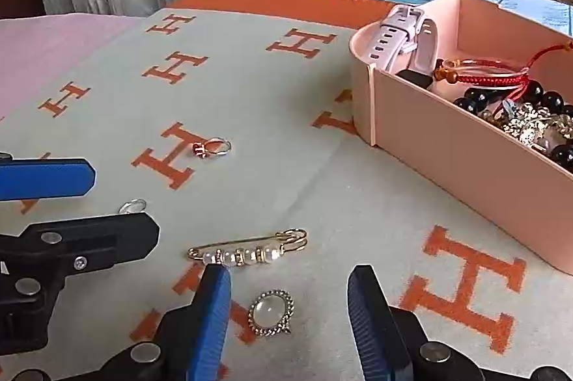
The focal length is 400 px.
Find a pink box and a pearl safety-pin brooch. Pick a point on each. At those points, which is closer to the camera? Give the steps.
Pink box: pixel (518, 183), depth ~ 11.7 cm
Pearl safety-pin brooch: pixel (249, 248), depth ~ 14.6 cm
Comparison: 11.7 < 14.6
Closer to the camera: pink box
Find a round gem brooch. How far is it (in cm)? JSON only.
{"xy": [271, 313], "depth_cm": 12.8}
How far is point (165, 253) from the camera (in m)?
0.15
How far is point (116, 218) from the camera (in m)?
0.13
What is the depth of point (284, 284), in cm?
13.5
